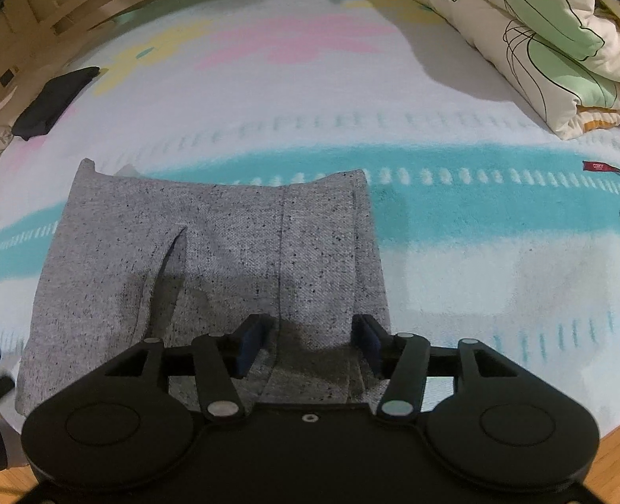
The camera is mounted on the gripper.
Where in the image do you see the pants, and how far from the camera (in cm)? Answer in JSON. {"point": [213, 264], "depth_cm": 15}
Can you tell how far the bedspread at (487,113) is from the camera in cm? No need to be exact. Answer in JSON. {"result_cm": 25}
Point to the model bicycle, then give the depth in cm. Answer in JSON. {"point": null, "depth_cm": null}
